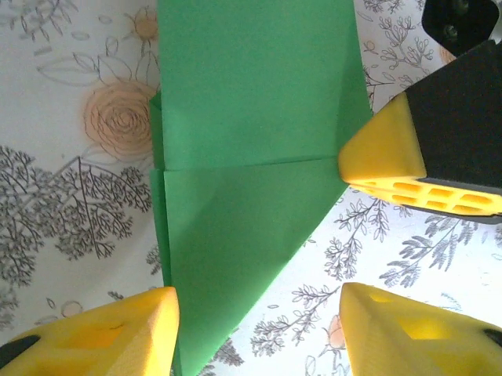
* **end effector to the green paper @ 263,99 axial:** 8 centimetres
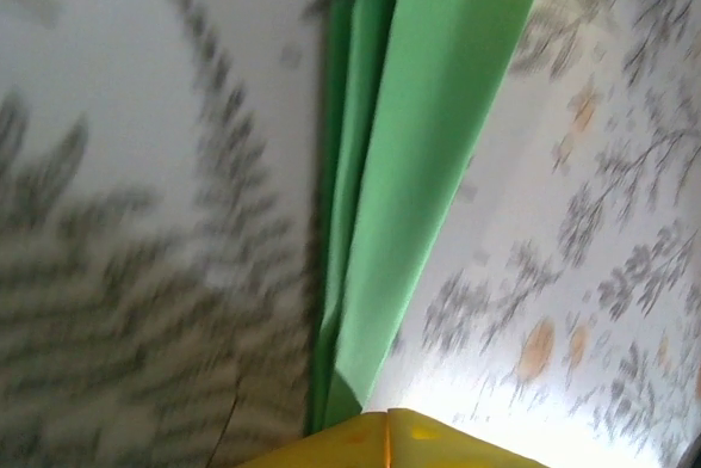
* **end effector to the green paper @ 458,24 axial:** 3 centimetres
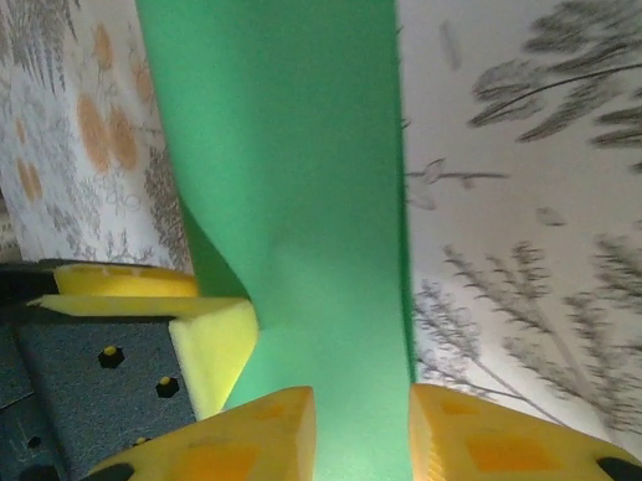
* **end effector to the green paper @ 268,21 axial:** 6 centimetres
